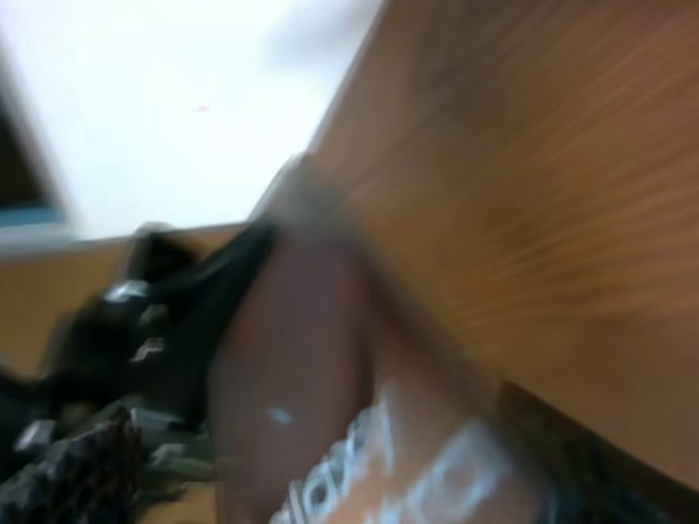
distance the surface at (565,31) to the surface at (696,345) (cm): 19
the surface at (190,334) observed depth (cm): 18
farther from camera (the surface at (568,69) vs the surface at (319,58)): surface at (319,58)
the surface at (696,345) observed depth (cm): 26
